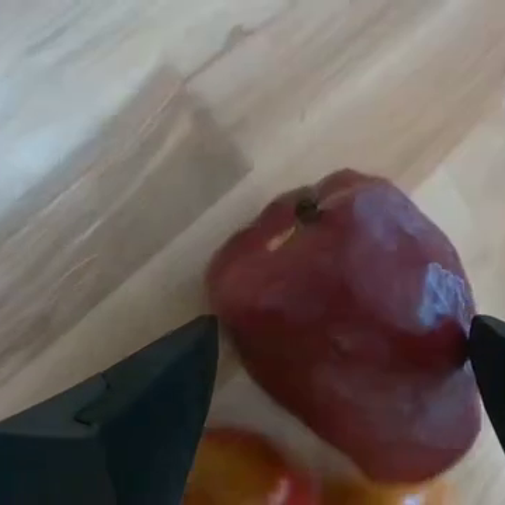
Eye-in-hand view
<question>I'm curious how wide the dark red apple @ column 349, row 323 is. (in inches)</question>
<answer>3.1 inches</answer>
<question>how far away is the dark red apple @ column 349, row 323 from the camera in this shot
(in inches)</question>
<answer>3.9 inches</answer>
